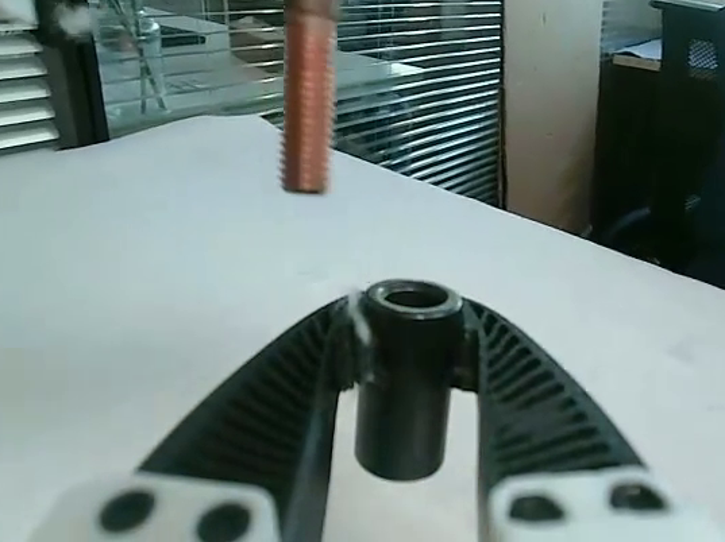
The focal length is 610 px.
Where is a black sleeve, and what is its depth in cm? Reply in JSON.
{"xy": [409, 374], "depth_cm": 12.0}
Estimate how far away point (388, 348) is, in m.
0.119
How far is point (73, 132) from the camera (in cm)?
68.7
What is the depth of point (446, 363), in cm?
12.2
